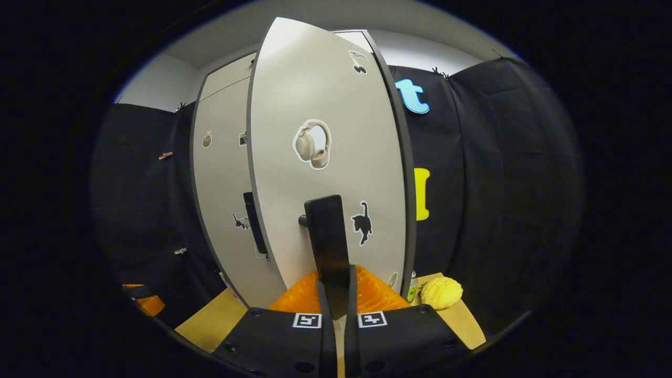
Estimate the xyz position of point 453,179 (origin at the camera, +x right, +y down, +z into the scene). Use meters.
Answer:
(0.404, -0.053, 0.480)

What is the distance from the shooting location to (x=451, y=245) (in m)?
0.519

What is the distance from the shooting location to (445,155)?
18.21 inches

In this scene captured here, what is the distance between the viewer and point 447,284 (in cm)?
21.2

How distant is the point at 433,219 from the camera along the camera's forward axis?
0.499 metres

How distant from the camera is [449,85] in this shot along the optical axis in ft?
1.202

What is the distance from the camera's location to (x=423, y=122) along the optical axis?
436 mm

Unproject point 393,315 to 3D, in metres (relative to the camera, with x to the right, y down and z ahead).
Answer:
(0.027, 0.066, 0.056)

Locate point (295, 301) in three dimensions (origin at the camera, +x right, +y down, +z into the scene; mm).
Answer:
(-25, 73, 77)

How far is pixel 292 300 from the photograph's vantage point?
0.259ft

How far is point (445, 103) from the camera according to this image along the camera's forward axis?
0.399 meters

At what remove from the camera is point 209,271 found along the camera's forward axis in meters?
0.401
